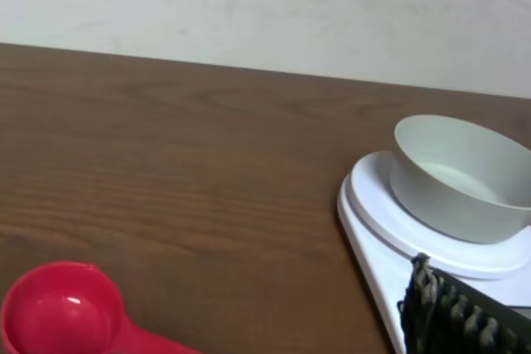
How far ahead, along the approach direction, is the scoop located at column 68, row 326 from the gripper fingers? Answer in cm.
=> About 10.1 cm
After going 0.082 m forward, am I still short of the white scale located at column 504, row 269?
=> Yep
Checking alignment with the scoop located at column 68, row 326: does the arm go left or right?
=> Left
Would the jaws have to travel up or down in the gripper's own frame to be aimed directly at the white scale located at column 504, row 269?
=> Down
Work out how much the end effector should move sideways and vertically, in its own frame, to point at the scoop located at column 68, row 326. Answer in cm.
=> Left by 7.4 cm, down by 13.0 cm
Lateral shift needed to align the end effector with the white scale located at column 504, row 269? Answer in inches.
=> Right by 8.6 in
